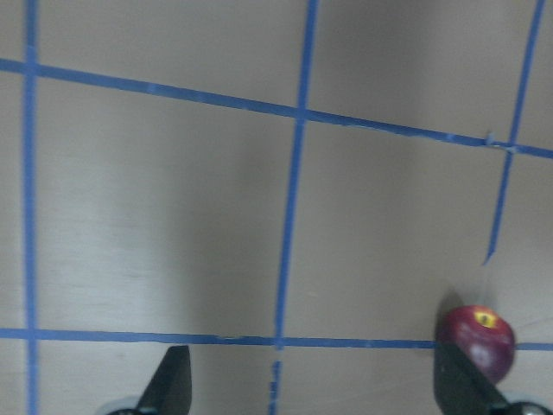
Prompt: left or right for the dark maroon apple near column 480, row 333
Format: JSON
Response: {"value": "right"}

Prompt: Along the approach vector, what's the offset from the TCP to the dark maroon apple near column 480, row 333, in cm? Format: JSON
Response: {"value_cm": 26}

